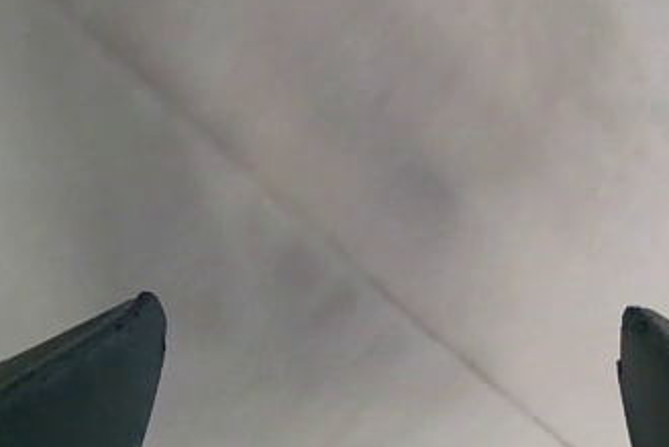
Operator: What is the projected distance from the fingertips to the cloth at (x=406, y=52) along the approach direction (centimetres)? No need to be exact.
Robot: 7
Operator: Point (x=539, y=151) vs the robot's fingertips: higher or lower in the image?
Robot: higher
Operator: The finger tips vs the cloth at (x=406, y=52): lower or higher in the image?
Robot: lower
